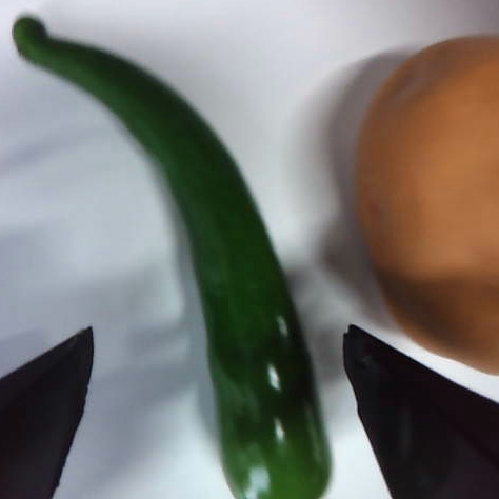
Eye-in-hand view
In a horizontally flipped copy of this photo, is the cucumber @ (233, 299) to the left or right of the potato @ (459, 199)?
right
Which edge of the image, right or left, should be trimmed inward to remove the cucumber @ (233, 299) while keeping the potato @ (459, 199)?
left
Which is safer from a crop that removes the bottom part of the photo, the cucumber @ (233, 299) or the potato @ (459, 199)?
the potato
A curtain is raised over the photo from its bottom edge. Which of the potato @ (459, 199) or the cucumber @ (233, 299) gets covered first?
the cucumber
